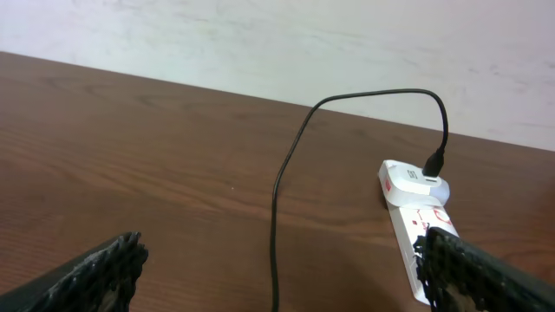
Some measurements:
Q: distance between the socket at (415, 220) and the spot at pixel (462, 203)? Report lengths in inches.
4.9

Q: distance between the spot at pixel (301, 232) and the spot at pixel (477, 29)? Report lengths in inches.
19.3

Q: distance between the spot at pixel (242, 288) and the spot at pixel (343, 269)? Report lengths in inches.
3.9

Q: distance between the spot at pixel (143, 269) and the spot at pixel (285, 296)? Report lengths in inches.
7.2

